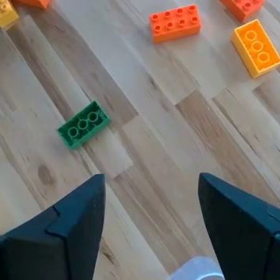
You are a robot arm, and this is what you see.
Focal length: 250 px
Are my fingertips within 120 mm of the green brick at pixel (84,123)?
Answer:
No.
